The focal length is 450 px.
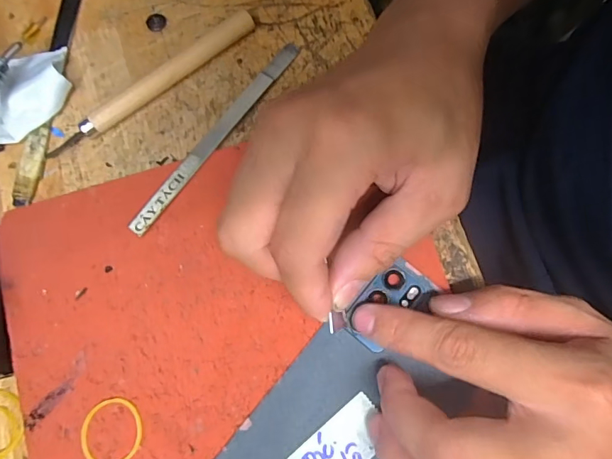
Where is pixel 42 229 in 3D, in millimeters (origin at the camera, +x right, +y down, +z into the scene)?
(-129, 0, 219)

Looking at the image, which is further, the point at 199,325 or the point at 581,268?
the point at 581,268

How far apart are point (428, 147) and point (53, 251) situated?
180 millimetres

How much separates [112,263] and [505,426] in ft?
0.59

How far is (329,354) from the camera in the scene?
206 mm

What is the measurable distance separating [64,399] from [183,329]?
0.06 meters

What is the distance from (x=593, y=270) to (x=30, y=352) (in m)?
0.33

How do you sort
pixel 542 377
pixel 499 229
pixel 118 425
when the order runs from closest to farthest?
1. pixel 542 377
2. pixel 118 425
3. pixel 499 229

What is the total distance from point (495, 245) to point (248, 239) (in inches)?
10.81

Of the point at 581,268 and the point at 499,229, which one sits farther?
the point at 499,229

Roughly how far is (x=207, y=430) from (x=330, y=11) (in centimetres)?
22.4

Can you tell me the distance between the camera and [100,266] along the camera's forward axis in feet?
0.70

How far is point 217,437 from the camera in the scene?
0.650 feet

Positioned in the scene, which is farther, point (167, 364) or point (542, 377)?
point (167, 364)

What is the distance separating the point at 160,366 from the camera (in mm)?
205

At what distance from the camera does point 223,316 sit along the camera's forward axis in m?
0.21

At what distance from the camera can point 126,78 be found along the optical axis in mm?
244

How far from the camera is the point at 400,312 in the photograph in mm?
190

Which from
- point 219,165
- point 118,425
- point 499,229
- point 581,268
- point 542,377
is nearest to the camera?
point 542,377

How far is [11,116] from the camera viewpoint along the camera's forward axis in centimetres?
23.2

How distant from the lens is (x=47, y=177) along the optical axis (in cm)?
23.0

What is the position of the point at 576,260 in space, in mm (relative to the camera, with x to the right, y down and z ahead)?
(189, 22, 312)

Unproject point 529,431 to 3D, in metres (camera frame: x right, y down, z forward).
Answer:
(0.078, 0.071, 0.157)
